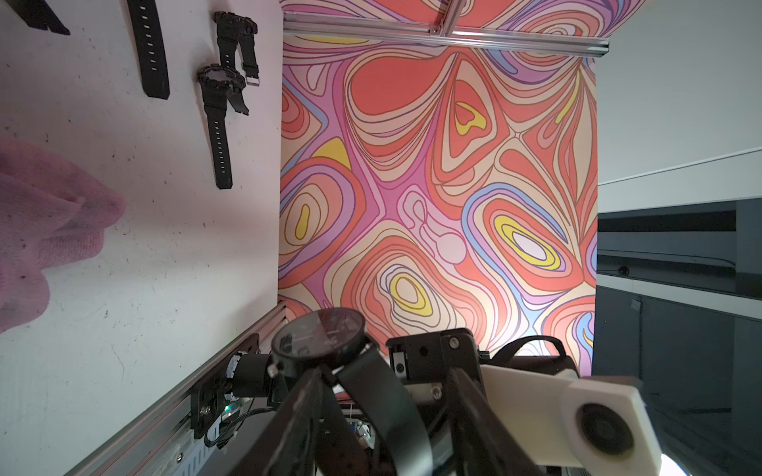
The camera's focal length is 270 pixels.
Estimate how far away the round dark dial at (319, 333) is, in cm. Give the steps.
Physical size ≈ 3.7 cm
Edge pixels: (275, 347), (363, 320)
Apparent size = sqrt((363 - 275)^2 + (347 - 320)^2) = 92 px
Distance from the camera = focal length * physical size / apparent size = 270 * 3.7 / 92 = 10.9 cm
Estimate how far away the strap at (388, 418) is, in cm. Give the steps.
Physical size ≈ 1.7 cm
Edge pixels: (374, 427), (414, 403)
Apparent size = sqrt((414 - 374)^2 + (427 - 403)^2) = 47 px
Distance from the camera = focal length * physical size / apparent size = 270 * 1.7 / 47 = 9.8 cm
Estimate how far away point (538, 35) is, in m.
0.780
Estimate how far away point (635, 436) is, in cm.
12.2
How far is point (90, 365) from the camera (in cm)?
21.9
